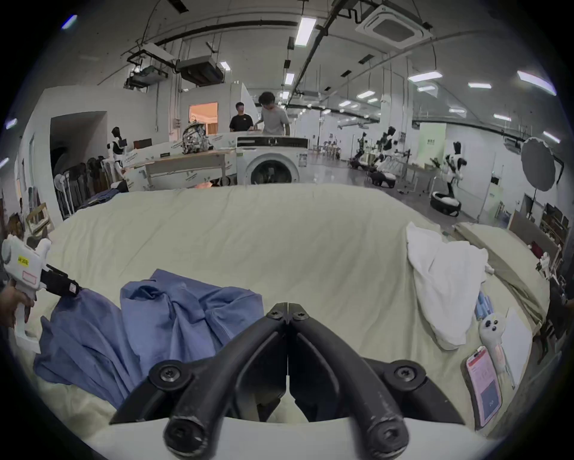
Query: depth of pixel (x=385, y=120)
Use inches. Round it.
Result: I'd say 186 inches.
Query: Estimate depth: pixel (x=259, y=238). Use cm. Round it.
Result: About 41 centimeters from the camera.
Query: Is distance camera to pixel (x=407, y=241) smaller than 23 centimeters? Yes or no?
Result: No.
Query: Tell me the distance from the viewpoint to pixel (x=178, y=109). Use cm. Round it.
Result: I'd estimate 419 centimeters.
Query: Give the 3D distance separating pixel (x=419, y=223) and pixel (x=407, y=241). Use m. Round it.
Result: I get 0.22 meters.
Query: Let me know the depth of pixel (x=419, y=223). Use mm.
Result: I'd estimate 531 millimeters.
